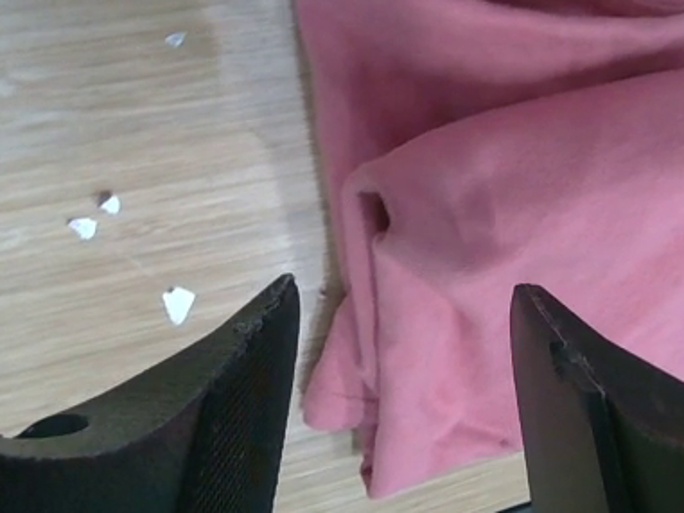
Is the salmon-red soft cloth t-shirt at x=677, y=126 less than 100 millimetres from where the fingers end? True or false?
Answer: True.
